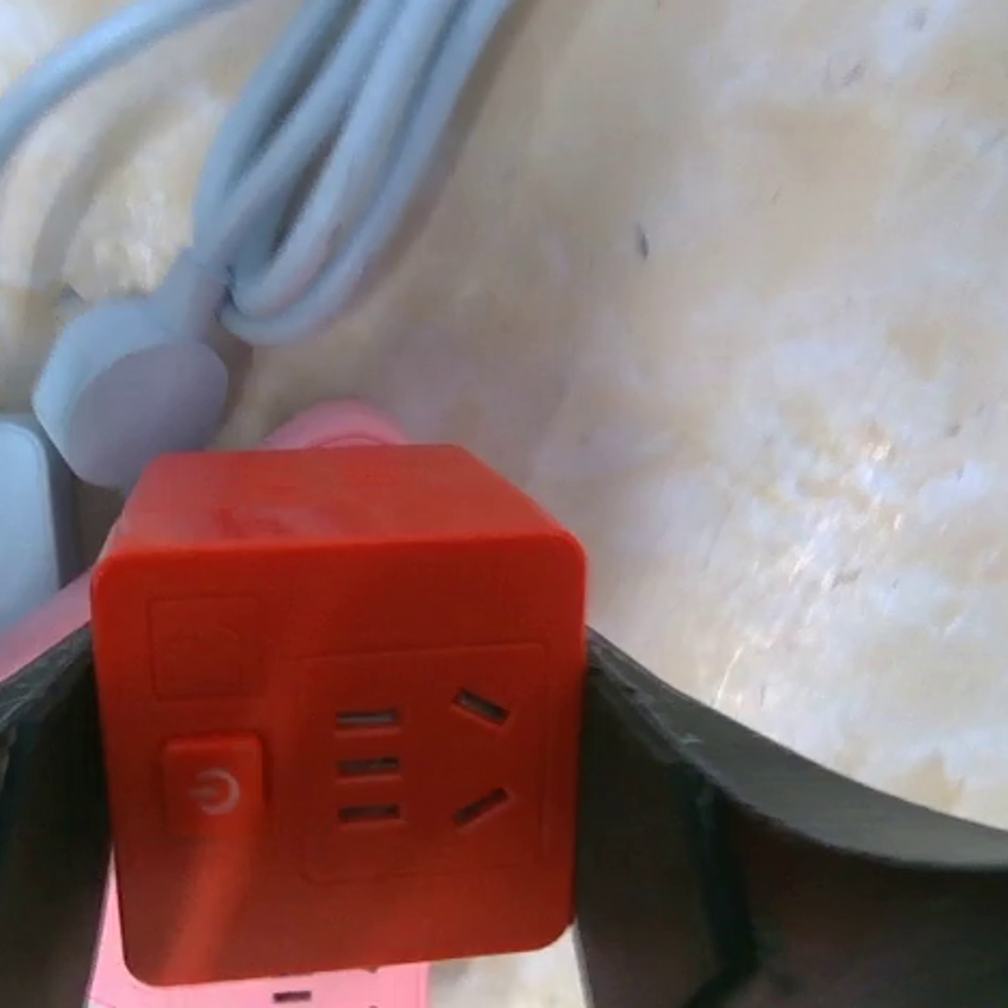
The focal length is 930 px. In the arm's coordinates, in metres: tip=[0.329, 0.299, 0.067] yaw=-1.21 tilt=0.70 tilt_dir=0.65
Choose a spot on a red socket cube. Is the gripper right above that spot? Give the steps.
Red socket cube: pixel (402, 544)
Going straight down, the gripper lands at: (341, 626)
Offset right in the picture ≈ 0.018 m
Offset up in the picture ≈ 0.024 m
Picture right, in the arm's axes = (cos(yaw), sin(yaw)) = (cos(-1.21), sin(-1.21)) = (0.353, -0.936)
Picture up, in the arm's axes = (-sin(yaw), cos(yaw)) = (0.936, 0.353)
Move = offset right · picture right + offset up · picture up = 0.018 · (0.353, -0.936) + 0.024 · (0.936, 0.353) = (0.029, -0.008) m
Goal = tip + move = (0.329, 0.299) + (0.029, -0.008) = (0.358, 0.291) m
Distance to move = √(0.029² + (-0.008)²) = 0.030 m
Lined up (within 0.02 m)? 0.030 ≥ 0.02, so no
